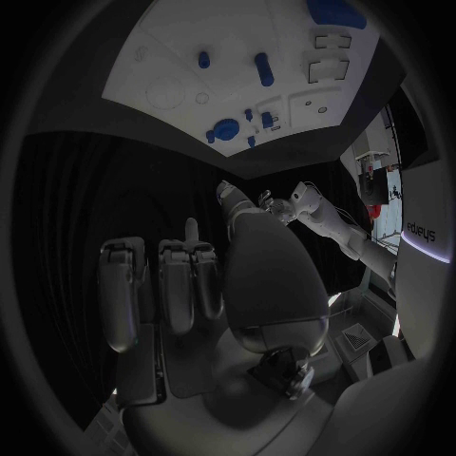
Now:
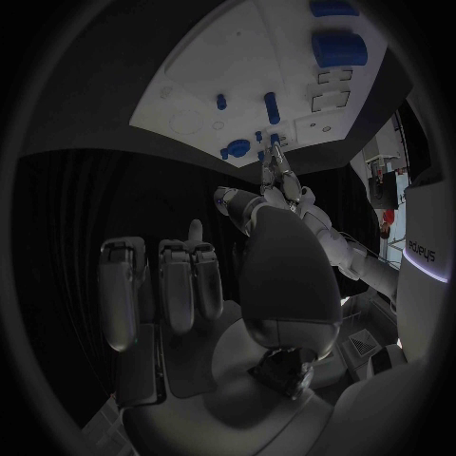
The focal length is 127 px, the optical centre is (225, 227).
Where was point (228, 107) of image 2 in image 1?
[212, 68]
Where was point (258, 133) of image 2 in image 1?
[248, 111]
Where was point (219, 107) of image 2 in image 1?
[202, 65]
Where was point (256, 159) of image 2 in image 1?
[247, 146]
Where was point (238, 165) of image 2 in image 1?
[227, 154]
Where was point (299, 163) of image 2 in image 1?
[291, 154]
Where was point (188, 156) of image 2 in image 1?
[170, 140]
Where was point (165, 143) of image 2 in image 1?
[144, 123]
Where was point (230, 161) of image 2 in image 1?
[217, 148]
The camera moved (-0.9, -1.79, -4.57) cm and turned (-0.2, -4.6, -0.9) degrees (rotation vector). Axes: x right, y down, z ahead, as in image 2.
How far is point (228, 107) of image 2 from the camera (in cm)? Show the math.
Match in image 1: (212, 68)
Lens distortion: too large to triangulate
Depth by eye ≈ 16.7 cm
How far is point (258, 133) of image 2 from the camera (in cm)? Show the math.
Match in image 1: (248, 111)
Lens distortion: too large to triangulate
Depth by eye ≈ 26.0 cm
